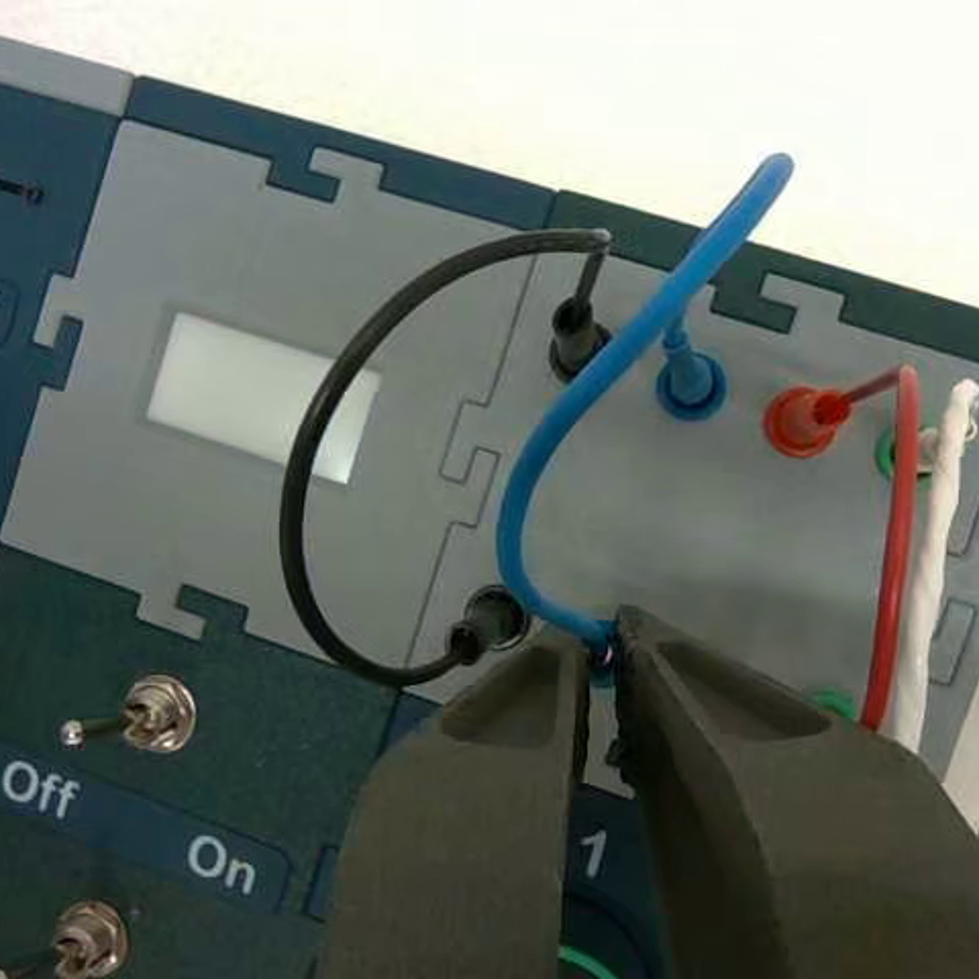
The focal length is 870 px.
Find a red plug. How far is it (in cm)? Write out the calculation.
Location: (806, 417)
Opposite edges: (763, 417), (838, 426)
Span in pixels = √((838 - 763)² + (426 - 417)²) = 76 px
Physical span ≈ 1.4 cm
Distance = focal length · physical span / span in pixels = 870 · 1.4 / 76 = 16.0 cm
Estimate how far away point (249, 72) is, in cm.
27.7
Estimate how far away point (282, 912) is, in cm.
18.7
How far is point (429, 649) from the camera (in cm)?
18.3
